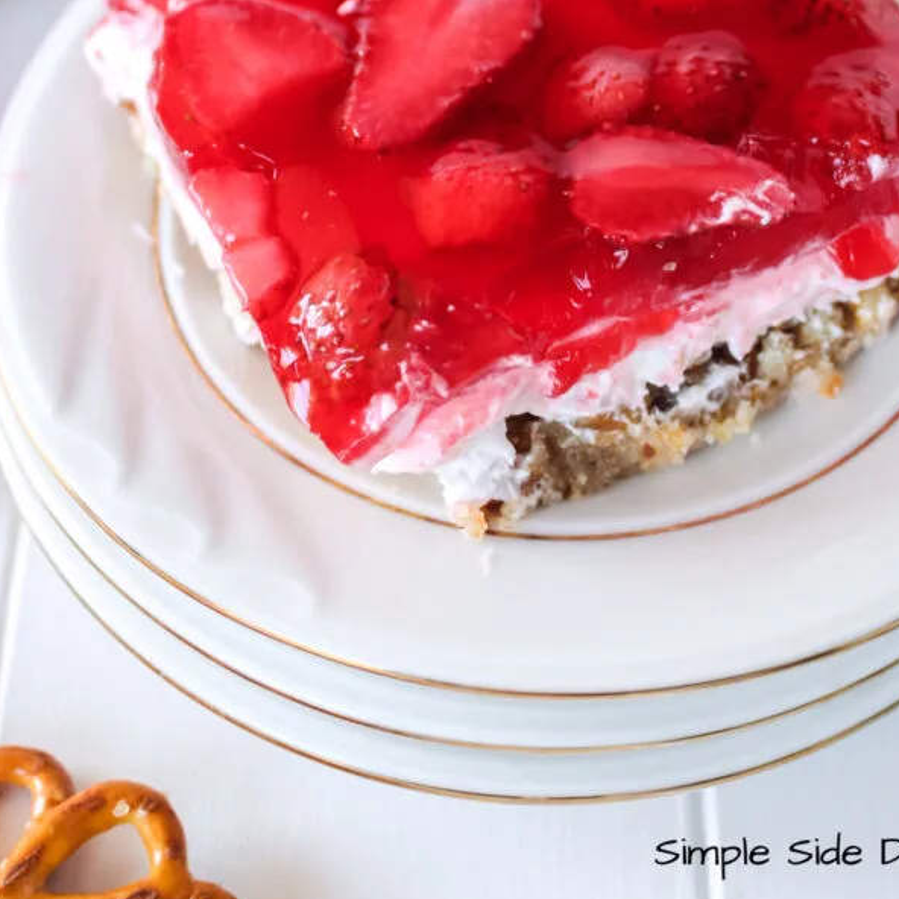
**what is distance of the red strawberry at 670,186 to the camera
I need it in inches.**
The red strawberry at 670,186 sits about 12 inches away.

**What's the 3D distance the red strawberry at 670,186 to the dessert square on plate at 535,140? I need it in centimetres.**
Straight line: 2 centimetres.

